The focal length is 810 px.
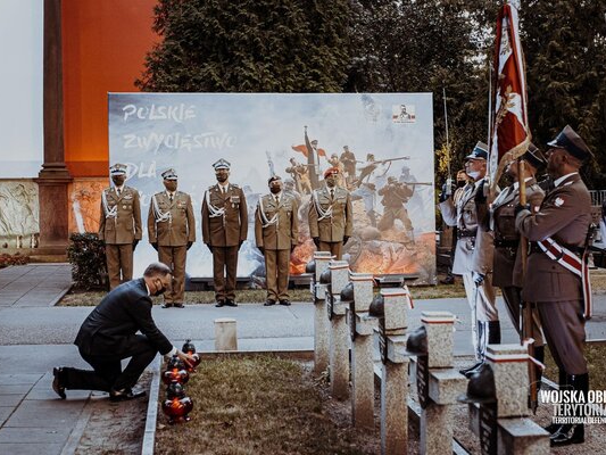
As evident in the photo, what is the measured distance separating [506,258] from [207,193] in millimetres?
7051

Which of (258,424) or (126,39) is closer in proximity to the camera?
(258,424)

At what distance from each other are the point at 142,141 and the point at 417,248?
550 centimetres

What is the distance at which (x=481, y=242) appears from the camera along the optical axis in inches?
311

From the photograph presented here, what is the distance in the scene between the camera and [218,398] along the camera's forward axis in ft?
23.5

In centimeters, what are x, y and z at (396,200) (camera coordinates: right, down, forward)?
(176, -50, 1533)

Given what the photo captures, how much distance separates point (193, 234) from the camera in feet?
43.2

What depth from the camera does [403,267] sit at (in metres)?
15.3

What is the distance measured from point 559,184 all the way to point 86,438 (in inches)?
159

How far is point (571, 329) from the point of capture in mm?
5956

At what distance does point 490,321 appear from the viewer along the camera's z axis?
7.75 metres

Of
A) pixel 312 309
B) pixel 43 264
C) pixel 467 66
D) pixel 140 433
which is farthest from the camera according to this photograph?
pixel 467 66

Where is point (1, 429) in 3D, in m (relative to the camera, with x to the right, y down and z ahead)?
(-2.32, 1.56, 6.19)

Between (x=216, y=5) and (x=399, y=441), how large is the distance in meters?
17.3

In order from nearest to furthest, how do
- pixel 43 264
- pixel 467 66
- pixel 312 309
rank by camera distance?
1. pixel 312 309
2. pixel 43 264
3. pixel 467 66

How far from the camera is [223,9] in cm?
2108

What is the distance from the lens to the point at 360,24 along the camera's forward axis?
29.2 m

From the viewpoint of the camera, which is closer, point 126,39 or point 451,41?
point 126,39

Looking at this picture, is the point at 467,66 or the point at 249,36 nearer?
the point at 249,36

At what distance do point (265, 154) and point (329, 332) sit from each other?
7720 millimetres

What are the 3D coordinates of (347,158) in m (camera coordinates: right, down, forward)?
(0.83, -1.29, 15.21)

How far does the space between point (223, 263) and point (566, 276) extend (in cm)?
783

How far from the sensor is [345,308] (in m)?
6.97
